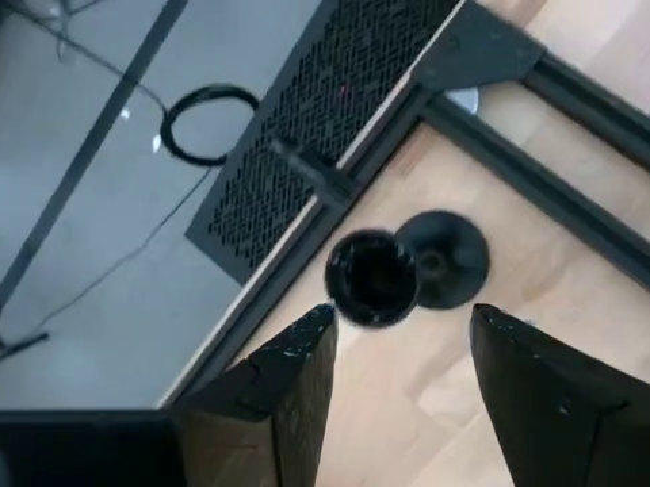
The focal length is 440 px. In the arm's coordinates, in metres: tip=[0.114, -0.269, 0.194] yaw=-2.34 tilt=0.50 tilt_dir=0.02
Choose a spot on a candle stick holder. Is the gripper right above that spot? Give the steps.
Candle stick holder: pixel (405, 271)
Going straight down, the gripper lands at: (482, 271)
Offset right in the image ≈ -0.009 m
Offset up in the image ≈ 0.011 m
Image right, in the arm's axes = (cos(yaw), sin(yaw)) = (cos(-2.34), sin(-2.34)) = (-0.696, -0.718)
Image up, in the arm's axes = (-sin(yaw), cos(yaw)) = (0.718, -0.696)
Move = offset right × image right + offset up × image up = -0.009 × (-0.696, -0.718) + 0.011 × (0.718, -0.696) = (0.014, -0.001) m
Goal = tip + move = (0.114, -0.269) + (0.014, -0.001) = (0.128, -0.270) m
Length of the move = √(0.014² + (-0.001)²) = 0.014 m
Lined up (within 0.02 m)? 0.014 < 0.02, so yes
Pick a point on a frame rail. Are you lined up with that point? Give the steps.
Frame rail: pixel (630, 135)
Going straight down, the gripper lands at: (482, 271)
Offset right in the image ≈ 0.084 m
Offset up in the image ≈ 0.083 m
Image right, in the arm's axes = (cos(yaw), sin(yaw)) = (cos(-2.34), sin(-2.34)) = (-0.696, -0.718)
Image up, in the arm's axes = (-sin(yaw), cos(yaw)) = (0.718, -0.696)
Move = offset right × image right + offset up × image up = 0.084 × (-0.696, -0.718) + 0.083 × (0.718, -0.696) = (0.001, -0.118) m
Goal = tip + move = (0.114, -0.269) + (0.001, -0.118) = (0.115, -0.387) m
Length of the move = √(0.001² + (-0.118)²) = 0.118 m
Lined up (within 0.02 m)? 0.118 ≥ 0.02, so no
